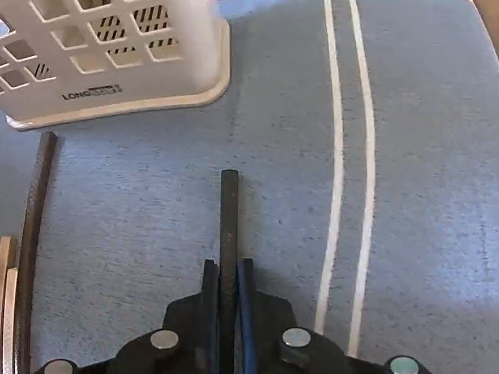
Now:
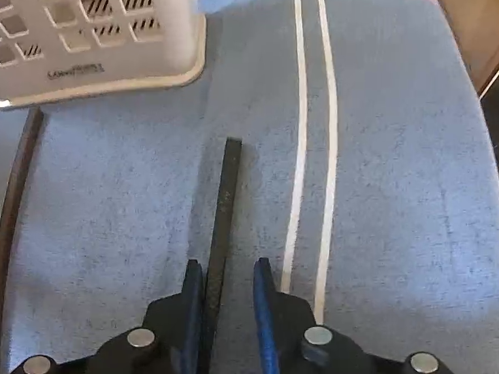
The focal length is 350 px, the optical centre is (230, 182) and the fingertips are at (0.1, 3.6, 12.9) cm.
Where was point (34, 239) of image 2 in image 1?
[58, 254]
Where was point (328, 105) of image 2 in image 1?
[364, 122]
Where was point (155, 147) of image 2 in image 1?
[180, 168]
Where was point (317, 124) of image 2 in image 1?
[354, 144]
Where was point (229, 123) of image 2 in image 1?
[260, 143]
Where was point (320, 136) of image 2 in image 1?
[357, 158]
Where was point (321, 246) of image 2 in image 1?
[359, 262]
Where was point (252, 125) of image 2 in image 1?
[284, 146]
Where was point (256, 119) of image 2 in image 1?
[287, 140]
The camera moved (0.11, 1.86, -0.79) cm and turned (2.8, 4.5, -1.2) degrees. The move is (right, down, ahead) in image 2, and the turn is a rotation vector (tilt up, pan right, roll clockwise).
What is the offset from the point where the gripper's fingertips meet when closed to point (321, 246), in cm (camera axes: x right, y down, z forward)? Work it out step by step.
Same point in image 1: (359, 262)
Lens distortion: too large to triangulate
Depth ≈ 12.6 cm
Right of the camera ≈ 3.4 cm
Down from the camera ≈ 2.4 cm
From the fingertips = (right, down, depth) − fingertips = (3.4, 2.4, 12.6) − (0.1, 3.6, 12.9) = (3.3, -1.2, -0.3) cm
Between the fingers? maybe
